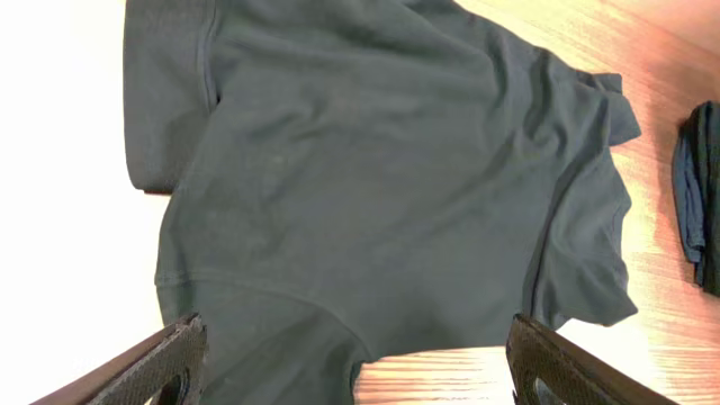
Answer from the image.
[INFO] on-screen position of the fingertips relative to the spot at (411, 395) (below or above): above
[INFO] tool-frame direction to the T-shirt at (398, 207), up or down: down
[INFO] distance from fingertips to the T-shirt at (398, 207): 27 cm
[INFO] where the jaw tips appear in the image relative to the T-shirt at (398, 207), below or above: below
